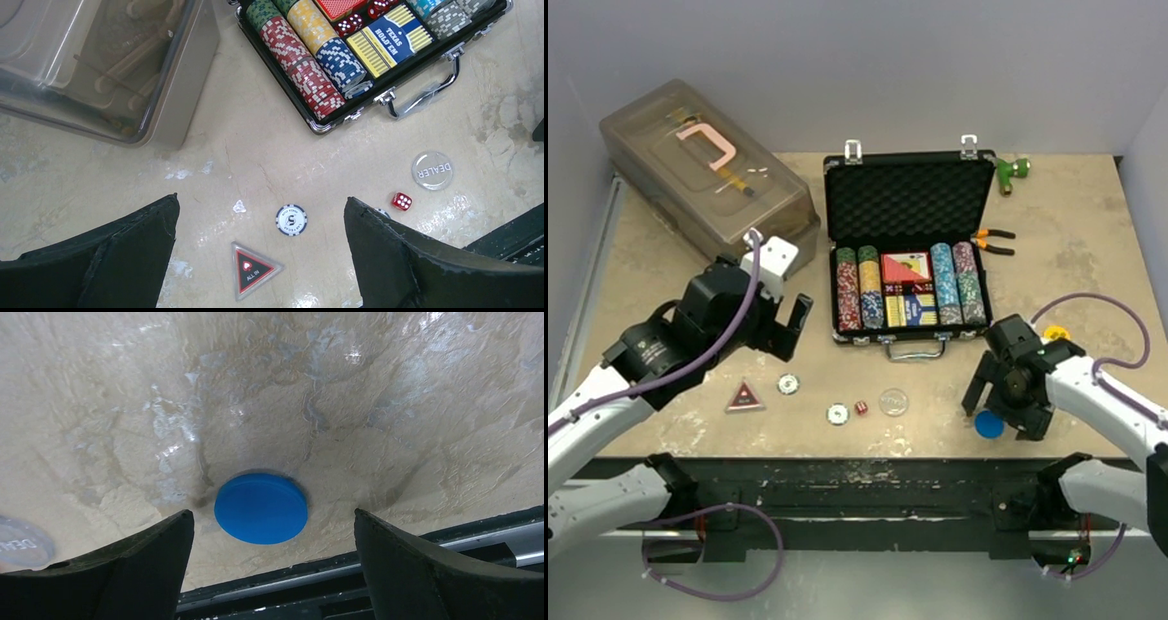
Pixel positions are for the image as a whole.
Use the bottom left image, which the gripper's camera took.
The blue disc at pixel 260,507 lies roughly 0.9cm from the fingertips.
